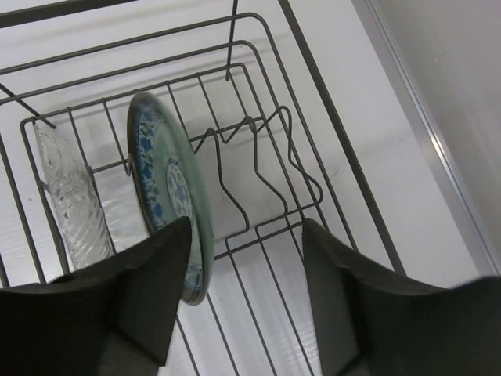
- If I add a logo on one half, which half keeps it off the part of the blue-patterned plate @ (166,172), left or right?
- right
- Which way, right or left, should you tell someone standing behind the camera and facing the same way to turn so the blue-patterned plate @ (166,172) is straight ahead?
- left
